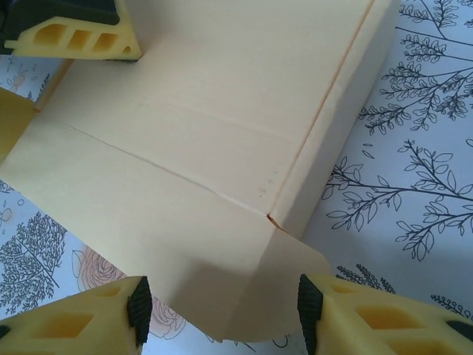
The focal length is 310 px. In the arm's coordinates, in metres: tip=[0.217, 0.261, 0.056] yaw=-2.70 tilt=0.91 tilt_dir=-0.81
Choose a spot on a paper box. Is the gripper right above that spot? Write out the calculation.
Paper box: pixel (184, 160)
Going straight down, the gripper lands at: (226, 289)
Error right in the image: about -0.014 m
Error up in the image: about 0.045 m
Image right, in the arm's axes = (cos(yaw), sin(yaw)) = (cos(-2.70), sin(-2.70)) = (-0.904, -0.427)
Image up, in the arm's axes = (-sin(yaw), cos(yaw)) = (0.427, -0.904)
Move = error right * image right + error up * image up = -0.014 * (-0.904, -0.427) + 0.045 * (0.427, -0.904) = (0.032, -0.035) m
Target = tip + move = (0.217, 0.261) + (0.032, -0.035) = (0.249, 0.226) m
Distance to move = sqrt(0.032^2 + (-0.035)^2) = 0.047 m
Lined up (within 0.02 m)? 0.047 >= 0.02, so no
